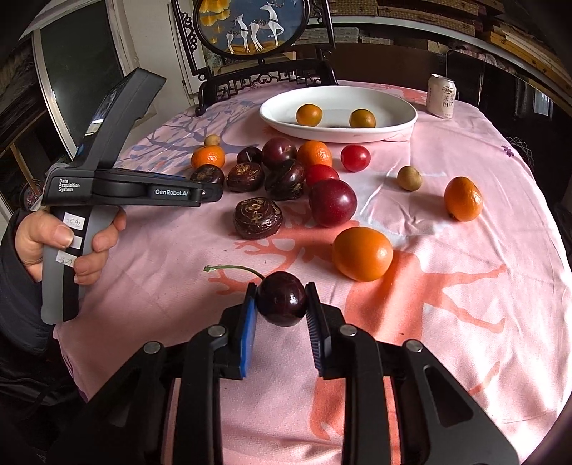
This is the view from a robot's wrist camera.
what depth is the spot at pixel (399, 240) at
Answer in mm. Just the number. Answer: 156
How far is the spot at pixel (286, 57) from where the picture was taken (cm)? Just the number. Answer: 98.0
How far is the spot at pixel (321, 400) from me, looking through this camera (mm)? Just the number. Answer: 94
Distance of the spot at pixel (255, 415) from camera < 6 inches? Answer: Yes
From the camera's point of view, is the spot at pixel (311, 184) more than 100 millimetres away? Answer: Yes
